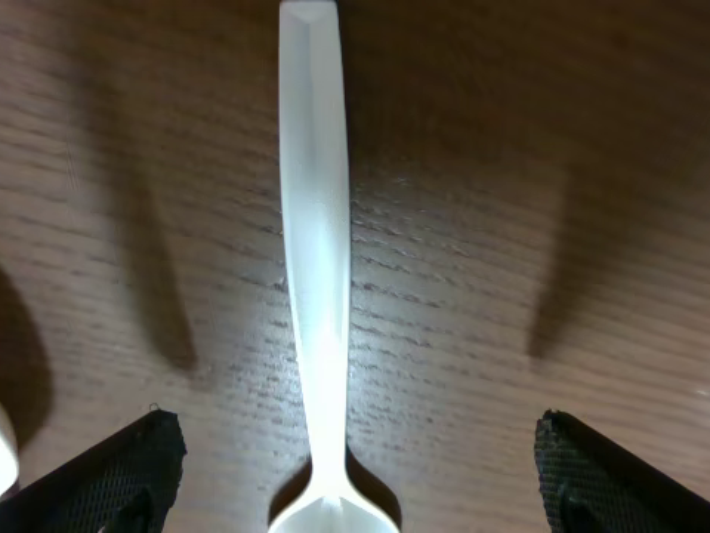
how much sideways and how much vertical for the gripper to target the white spoon at (329,510)
Answer in m.
Needs 0.006 m to the left and 0.041 m down to point at the white spoon at (329,510).

Ignoring left-right and up-down, how far ahead of the fingers along the gripper's axis is the white spoon at (329,510) in m?
0.015 m more.

